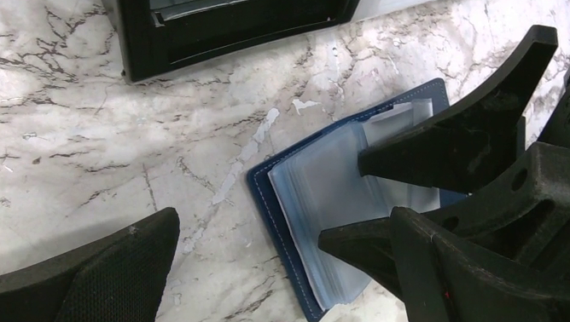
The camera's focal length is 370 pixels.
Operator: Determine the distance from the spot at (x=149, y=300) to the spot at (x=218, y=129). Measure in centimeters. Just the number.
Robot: 9.5
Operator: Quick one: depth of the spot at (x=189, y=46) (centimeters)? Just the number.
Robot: 14.6
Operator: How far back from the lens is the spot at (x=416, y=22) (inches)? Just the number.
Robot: 10.9
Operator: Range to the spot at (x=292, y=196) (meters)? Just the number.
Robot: 0.210
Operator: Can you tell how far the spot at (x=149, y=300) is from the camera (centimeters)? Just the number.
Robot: 12.0
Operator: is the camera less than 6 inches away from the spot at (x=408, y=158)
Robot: no
